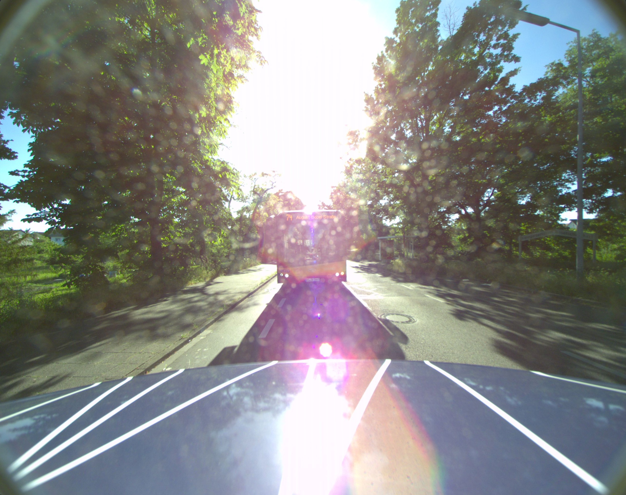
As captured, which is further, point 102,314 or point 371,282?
point 371,282

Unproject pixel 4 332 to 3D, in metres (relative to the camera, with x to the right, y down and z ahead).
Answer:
(-5.45, 1.46, 3.87)

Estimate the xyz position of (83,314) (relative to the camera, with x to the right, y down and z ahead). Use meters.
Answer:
(-5.22, 1.46, 4.98)

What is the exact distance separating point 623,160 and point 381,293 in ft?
34.7

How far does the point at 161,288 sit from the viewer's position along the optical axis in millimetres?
7597

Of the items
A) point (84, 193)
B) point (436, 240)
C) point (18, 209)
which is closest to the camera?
point (18, 209)

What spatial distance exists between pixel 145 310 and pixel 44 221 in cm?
486

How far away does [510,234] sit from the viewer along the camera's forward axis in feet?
67.1

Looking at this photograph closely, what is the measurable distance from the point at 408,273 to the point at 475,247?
12.7 m

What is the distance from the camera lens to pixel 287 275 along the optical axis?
7.70m

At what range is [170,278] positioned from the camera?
969 centimetres

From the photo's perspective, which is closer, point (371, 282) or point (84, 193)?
point (84, 193)

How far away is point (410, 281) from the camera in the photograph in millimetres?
10704

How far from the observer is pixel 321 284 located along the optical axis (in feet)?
32.5

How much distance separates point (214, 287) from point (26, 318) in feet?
16.9

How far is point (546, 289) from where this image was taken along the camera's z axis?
7049mm

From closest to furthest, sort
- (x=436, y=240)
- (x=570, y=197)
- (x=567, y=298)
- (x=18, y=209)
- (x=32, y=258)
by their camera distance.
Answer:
(x=18, y=209), (x=567, y=298), (x=32, y=258), (x=570, y=197), (x=436, y=240)

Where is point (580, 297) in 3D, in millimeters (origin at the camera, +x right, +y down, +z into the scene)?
(7104, 1265, 5856)

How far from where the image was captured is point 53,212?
6940 millimetres

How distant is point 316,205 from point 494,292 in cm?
4252

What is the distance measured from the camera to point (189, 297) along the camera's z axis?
742 cm

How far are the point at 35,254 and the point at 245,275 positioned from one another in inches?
347

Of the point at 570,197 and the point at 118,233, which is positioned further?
the point at 570,197
